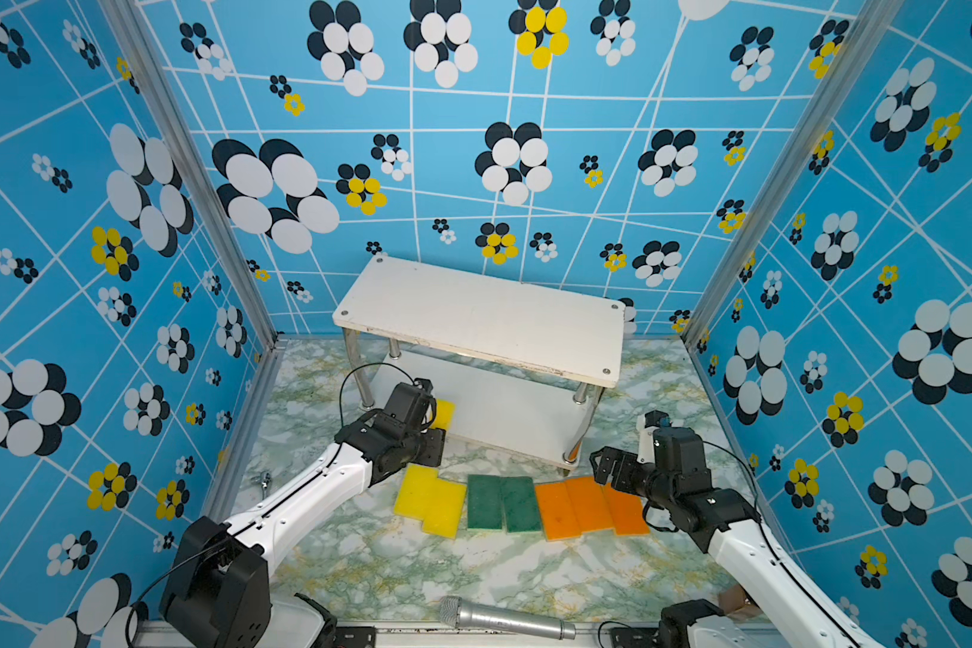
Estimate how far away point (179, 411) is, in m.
0.879
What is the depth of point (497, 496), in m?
0.913
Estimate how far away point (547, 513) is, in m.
0.896
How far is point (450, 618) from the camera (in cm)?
75.3
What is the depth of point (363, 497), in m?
0.940
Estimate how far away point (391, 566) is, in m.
0.847
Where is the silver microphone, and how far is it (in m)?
(454, 610), 0.758 m
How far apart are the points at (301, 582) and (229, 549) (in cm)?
43.7
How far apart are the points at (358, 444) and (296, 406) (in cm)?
56.6
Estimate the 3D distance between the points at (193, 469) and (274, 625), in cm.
52.6
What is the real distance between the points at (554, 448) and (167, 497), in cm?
77.4
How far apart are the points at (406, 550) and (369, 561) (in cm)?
7.5
